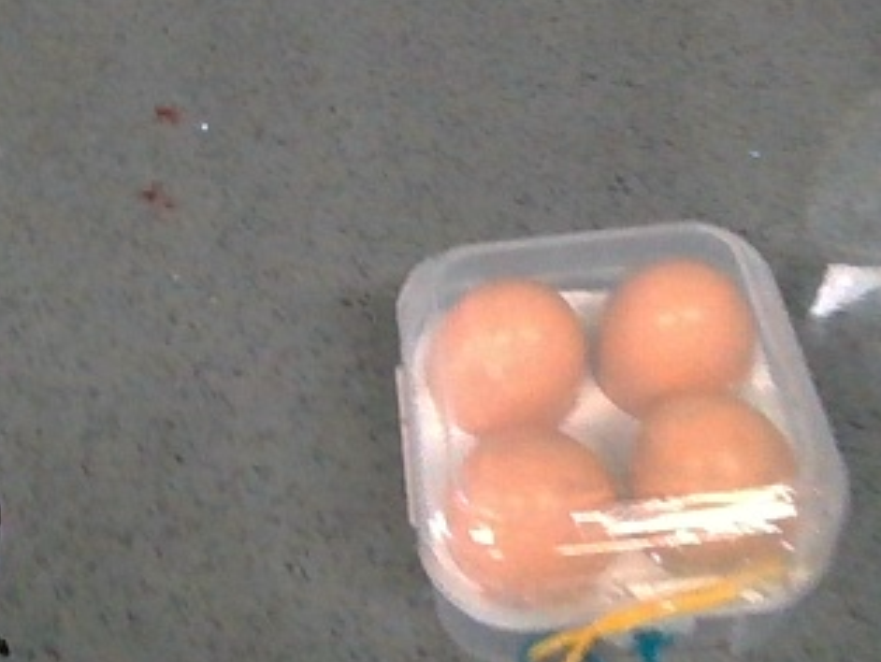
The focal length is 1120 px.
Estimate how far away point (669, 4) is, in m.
0.461
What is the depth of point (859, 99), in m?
0.415
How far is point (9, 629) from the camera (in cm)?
30.3
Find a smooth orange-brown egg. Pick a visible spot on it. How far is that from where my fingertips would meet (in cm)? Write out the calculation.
Where the fingertips would meet: at (441, 495), depth ≈ 10.2 cm
Smooth orange-brown egg: at (517, 537), depth ≈ 25.1 cm
Ahead = object depth − fingertip depth = 25.1 − 10.2 = 14.9 cm
Right of the fingertips ≈ 3.0 cm
Down from the fingertips ≈ 4.1 cm
Distance = √(ahead² + right² + down²) = √(14.9² + 3.0² + 4.1²) = 15.7 cm
